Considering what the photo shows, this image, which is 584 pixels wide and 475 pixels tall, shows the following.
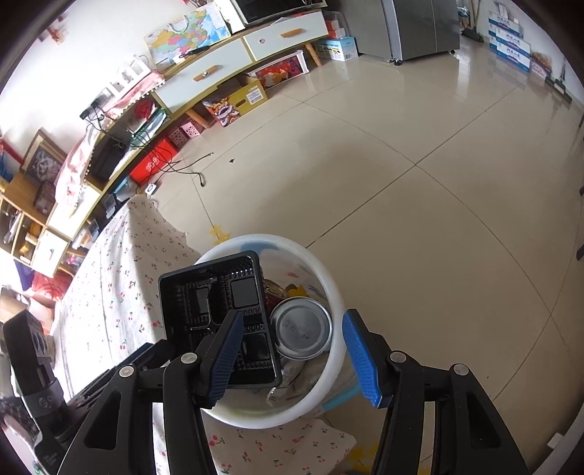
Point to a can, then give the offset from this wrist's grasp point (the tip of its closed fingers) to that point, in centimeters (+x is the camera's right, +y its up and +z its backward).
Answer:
(302, 328), offset (0.6, -2.0, -4.4)

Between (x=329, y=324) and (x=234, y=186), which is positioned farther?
(x=234, y=186)

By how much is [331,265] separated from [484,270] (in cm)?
38.6

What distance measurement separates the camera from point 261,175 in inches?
27.43

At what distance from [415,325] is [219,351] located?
44.2 cm

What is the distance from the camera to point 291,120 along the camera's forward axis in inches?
30.83

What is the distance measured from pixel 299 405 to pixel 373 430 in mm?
353

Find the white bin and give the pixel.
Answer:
[329,277]

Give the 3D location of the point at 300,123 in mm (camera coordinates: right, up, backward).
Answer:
(26, 517, -759)

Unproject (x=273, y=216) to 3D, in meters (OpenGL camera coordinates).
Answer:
(-0.055, 0.113, -0.615)

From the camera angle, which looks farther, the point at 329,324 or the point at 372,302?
the point at 372,302

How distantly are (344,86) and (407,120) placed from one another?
40.3 cm

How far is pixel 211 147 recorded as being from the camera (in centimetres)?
88.4

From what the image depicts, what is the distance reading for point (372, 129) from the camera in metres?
0.642

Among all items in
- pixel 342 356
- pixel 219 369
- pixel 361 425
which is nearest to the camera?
pixel 219 369

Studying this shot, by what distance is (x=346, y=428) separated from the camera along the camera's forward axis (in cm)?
36.3

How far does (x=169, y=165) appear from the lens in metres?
0.959

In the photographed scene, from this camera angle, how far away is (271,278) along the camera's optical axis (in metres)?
0.291

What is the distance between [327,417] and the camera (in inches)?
15.11
